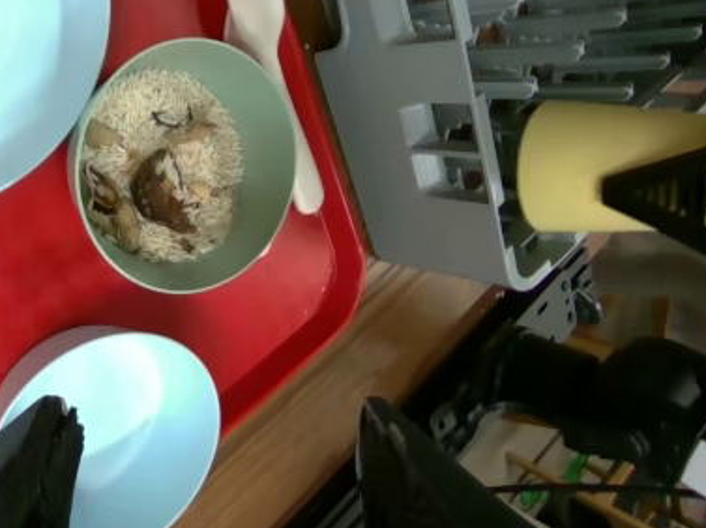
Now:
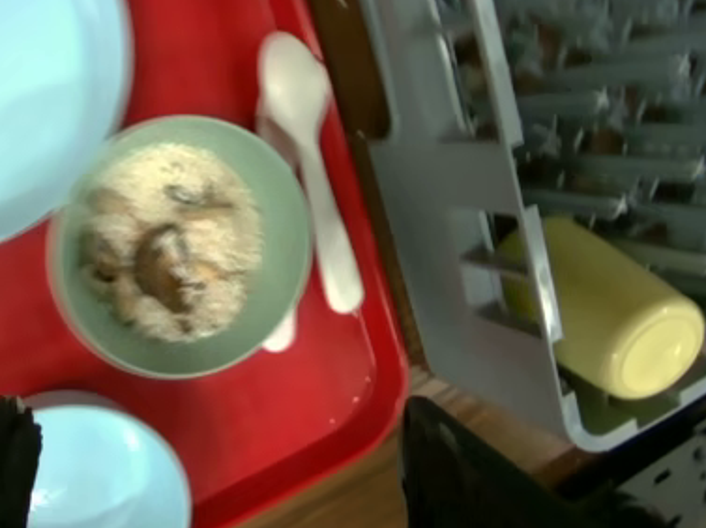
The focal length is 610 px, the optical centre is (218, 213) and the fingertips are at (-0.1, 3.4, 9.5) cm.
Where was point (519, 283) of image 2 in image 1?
[463, 163]
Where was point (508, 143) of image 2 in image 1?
[463, 42]
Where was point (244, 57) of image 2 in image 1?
out of view
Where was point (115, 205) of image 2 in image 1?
[106, 137]
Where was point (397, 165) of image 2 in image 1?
[348, 70]
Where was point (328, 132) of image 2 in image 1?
[285, 45]
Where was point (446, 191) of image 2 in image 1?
[400, 90]
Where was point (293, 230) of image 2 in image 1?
[276, 140]
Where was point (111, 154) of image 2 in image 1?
[101, 87]
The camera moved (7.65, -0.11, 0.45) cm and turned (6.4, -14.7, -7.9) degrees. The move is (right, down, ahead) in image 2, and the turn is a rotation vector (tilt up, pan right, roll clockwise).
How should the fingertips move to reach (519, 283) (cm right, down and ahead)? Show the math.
In image 1: (463, 163)
Lens distortion: small
Corrected for the turn = (463, 163) rotated by (-6.4, 14.7, 7.9) degrees = (671, 280)
Shift in x = 671 - 519 = 152 px
Pixels from centre = 671 - 218 = 453 px
Depth = (focal length * move right - pixels from centre * move ahead) / shift = (610 * 7.65 - 453 * 0.45) / 152 = (4666.5 - 203.85) / 152 = 4462.65 / 152 = 29.4 cm
Right of the camera: about 14.7 cm
Down from the camera: about 3.4 cm
Offset = (right, down, depth) - fingertips = (14.7, 3.4, 29.4) - (-0.1, 3.4, 9.5) = (14.8, 0.0, 19.9) cm
Between the fingers? no
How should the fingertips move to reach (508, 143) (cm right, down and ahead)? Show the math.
In image 1: (463, 42)
Lens distortion: small
Corrected for the turn = (463, 42) rotated by (-6.4, 14.7, 7.9) degrees = (682, 144)
Shift in x = 682 - 508 = 174 px
Pixels from centre = 682 - 218 = 464 px
Depth = (focal length * move right - pixels from centre * move ahead) / shift = (610 * 7.65 - 464 * 0.45) / 174 = (4666.5 - 208.8) / 174 = 4457.7 / 174 = 25.6 cm
Right of the camera = (x - centre x) * depth / focal length = (508 - 218) * 25.6 / 610 = 12.2 cm
Down from the camera = (y - centre y) * depth / focal length = (143 - 213) * 25.6 / 610 = -2.9 cm
Offset = (right, down, depth) - fingertips = (12.2, -2.9, 25.6) - (-0.1, 3.4, 9.5) = (12.3, -6.3, 16.1) cm
Between the fingers? no
